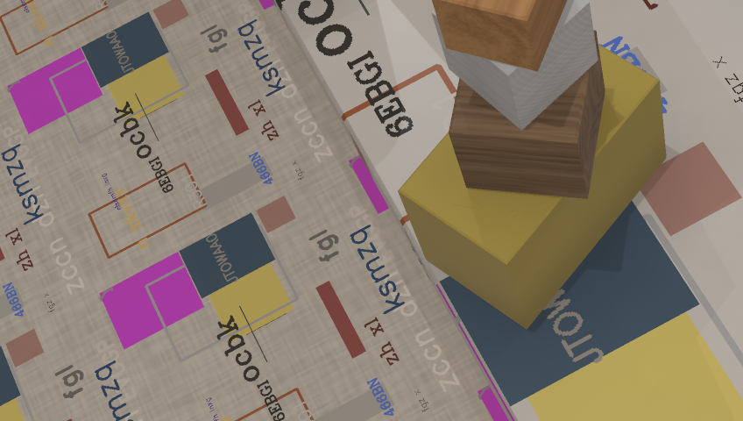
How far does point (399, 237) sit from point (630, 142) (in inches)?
30.23

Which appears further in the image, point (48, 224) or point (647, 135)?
point (48, 224)

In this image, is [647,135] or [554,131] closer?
[554,131]

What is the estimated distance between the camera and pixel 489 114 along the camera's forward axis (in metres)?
0.662

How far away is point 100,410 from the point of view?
4.825 feet

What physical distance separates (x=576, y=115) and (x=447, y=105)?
0.164m

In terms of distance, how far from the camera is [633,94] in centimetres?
71.1

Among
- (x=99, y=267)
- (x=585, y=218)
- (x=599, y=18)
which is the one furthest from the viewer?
(x=99, y=267)

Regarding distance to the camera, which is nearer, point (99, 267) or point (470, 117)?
point (470, 117)

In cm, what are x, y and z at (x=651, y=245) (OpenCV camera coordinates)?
(12.6, 1.6, 75.9)

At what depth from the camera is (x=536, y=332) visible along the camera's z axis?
2.465 ft

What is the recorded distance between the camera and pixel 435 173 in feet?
2.340

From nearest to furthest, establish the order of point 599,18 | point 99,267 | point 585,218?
point 585,218, point 599,18, point 99,267

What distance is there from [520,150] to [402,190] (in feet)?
0.223

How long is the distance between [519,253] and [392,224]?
2.629ft

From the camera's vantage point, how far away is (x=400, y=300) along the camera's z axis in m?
1.460

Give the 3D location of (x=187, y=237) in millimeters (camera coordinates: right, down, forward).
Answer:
(-167, 24, 1529)

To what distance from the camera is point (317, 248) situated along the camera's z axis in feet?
4.915

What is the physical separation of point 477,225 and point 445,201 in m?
0.018

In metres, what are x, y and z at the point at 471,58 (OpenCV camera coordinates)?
(0.038, -0.058, 0.639)

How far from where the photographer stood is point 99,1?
166.6 cm

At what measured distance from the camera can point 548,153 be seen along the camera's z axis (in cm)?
66.2

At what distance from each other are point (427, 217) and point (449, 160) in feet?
0.085
